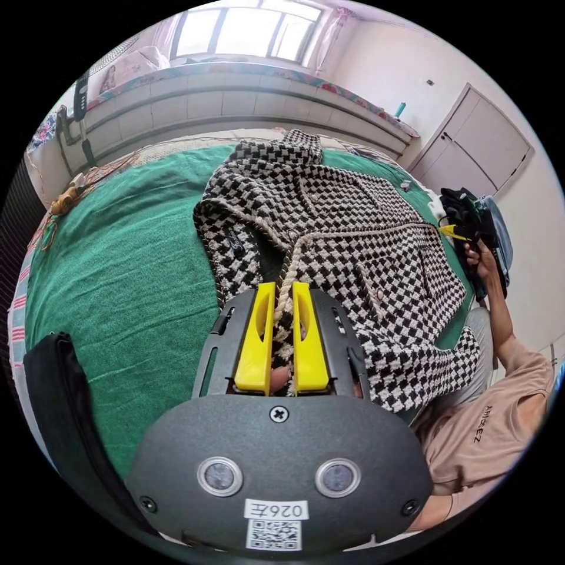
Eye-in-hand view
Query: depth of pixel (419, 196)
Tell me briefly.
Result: I'd say 59.1 cm.
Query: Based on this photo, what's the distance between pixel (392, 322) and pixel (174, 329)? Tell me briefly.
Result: Around 29.3 cm.
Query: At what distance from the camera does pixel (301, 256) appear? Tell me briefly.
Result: Approximately 21.5 cm.
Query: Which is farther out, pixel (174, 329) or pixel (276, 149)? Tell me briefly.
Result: My answer is pixel (276, 149).
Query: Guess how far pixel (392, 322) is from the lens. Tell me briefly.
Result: Looks like 21.0 cm.
